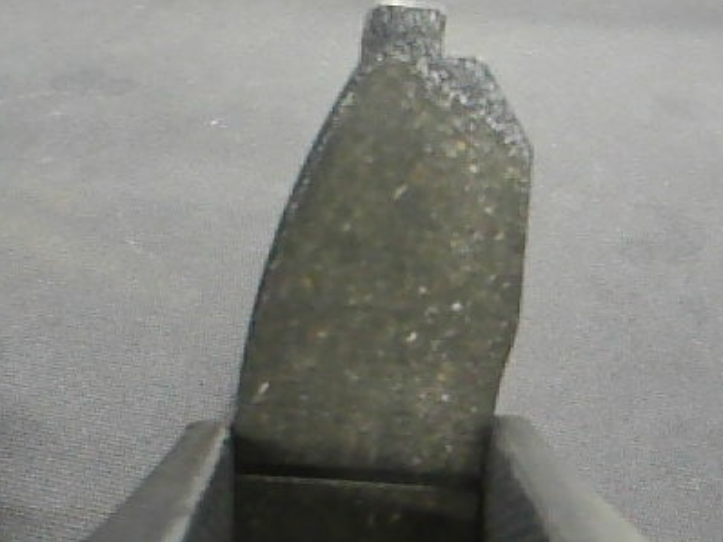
i need the depth for the surface at <277, 368> 11.4 centimeters.
Would the surface at <102, 331> be farther from the viewpoint than the surface at <402, 279>? Reply YES or NO. YES.
What's the depth of the surface at <447, 175> in this frame? 11.2 centimeters.
Looking at this photo, what's the depth of the surface at <255, 317>? 11.4 centimeters.
